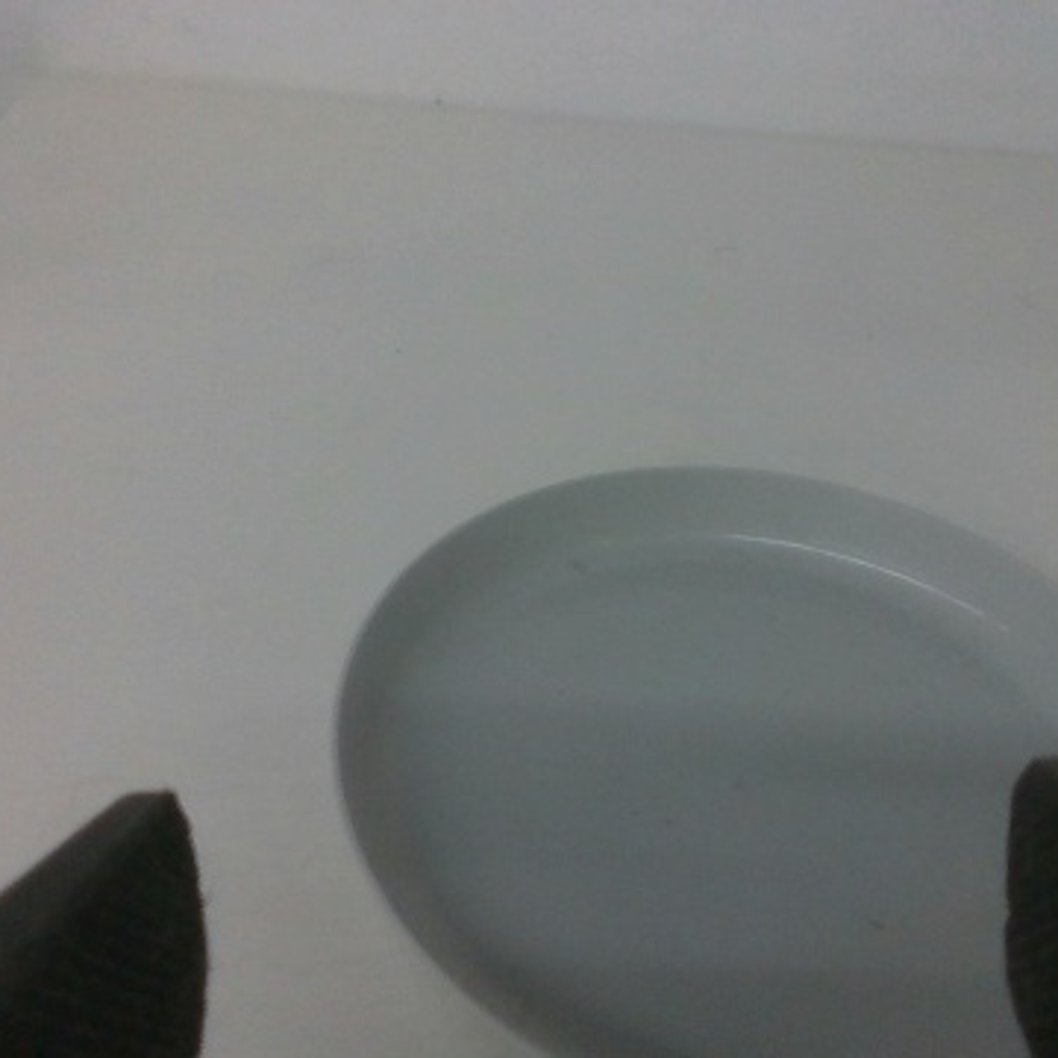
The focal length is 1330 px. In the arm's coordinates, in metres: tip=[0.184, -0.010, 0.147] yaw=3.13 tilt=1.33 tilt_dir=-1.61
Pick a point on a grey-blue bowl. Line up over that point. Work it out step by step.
Grey-blue bowl: pixel (765, 733)
Going straight down, the gripper lands: below the picture
Offset right in the picture ≈ 0.049 m
Offset up in the picture ≈ 0.138 m
Picture right, in the arm's axes = (cos(yaw), sin(yaw)) = (cos(3.13), sin(3.13)) = (-1.000, 0.012)
Picture up, in the arm's axes = (-sin(yaw), cos(yaw)) = (-0.012, -1.000)
Move = offset right × picture right + offset up × picture up = 0.049 × (-1.000, 0.012) + 0.138 × (-0.012, -1.000) = (-0.051, -0.137) m
Target = tip + move = (0.184, -0.010) + (-0.051, -0.137) = (0.133, -0.147) m
Length of the move = √((-0.051)² + (-0.137)²) = 0.146 m
Lined up before the move (within 0.02 m)? 0.146 ≥ 0.02, so no
